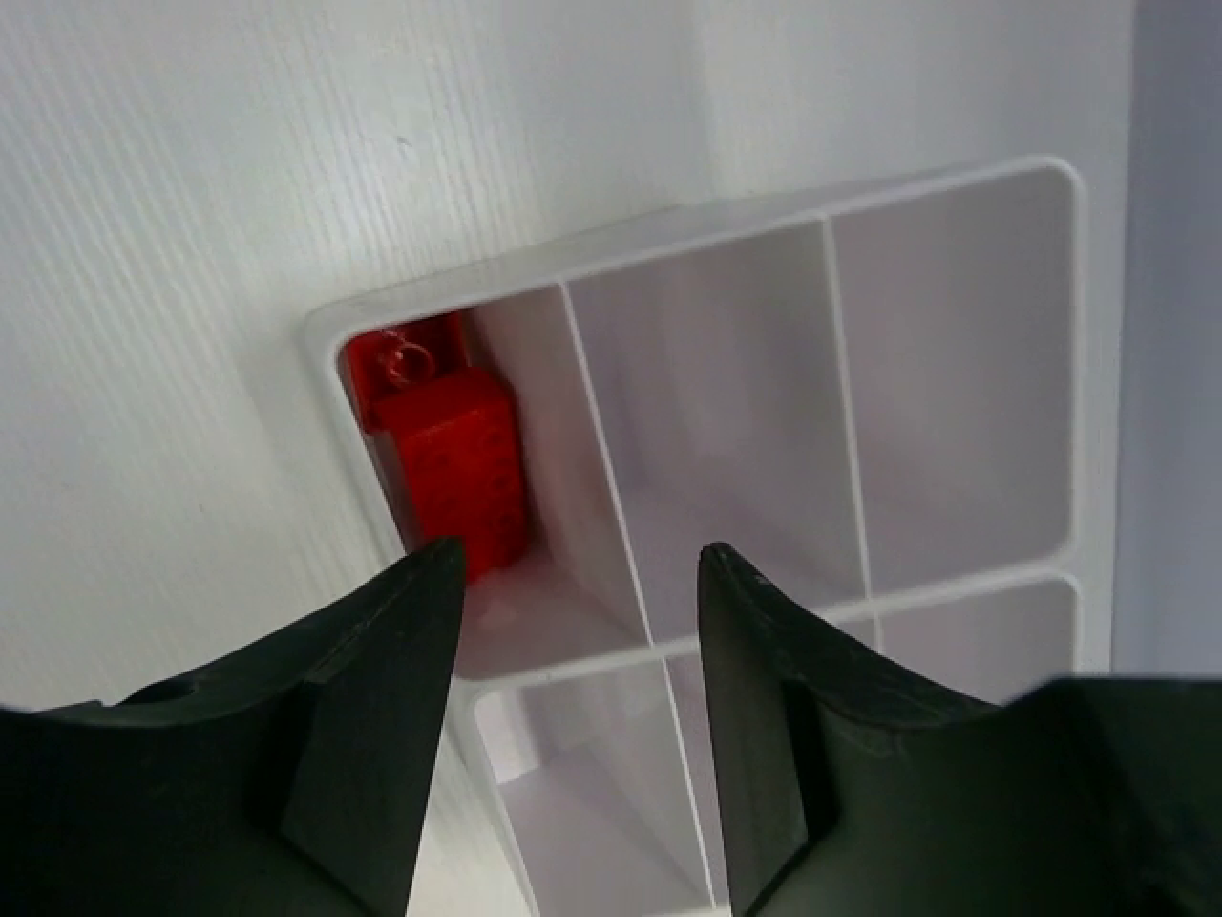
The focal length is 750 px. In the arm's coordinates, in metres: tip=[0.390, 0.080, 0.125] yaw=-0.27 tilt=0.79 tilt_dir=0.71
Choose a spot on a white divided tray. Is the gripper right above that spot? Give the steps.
White divided tray: pixel (825, 381)
Going straight down, the gripper lands at: (469, 482)
Error right in the picture ~ 0.060 m
Error up in the picture ~ 0.031 m
Picture right, in the arm's axes = (cos(yaw), sin(yaw)) = (cos(-0.27), sin(-0.27)) = (0.964, -0.267)
Picture up, in the arm's axes = (-sin(yaw), cos(yaw)) = (0.267, 0.964)
Move = error right * picture right + error up * picture up = 0.060 * (0.964, -0.267) + 0.031 * (0.267, 0.964) = (0.066, 0.014) m
New position = tip + move = (0.390, 0.080) + (0.066, 0.014) = (0.456, 0.094) m
Length of the move = sqrt(0.066**2 + 0.014**2) = 0.067 m
Lined up (within 0.02 m)? 0.067 >= 0.02, so no
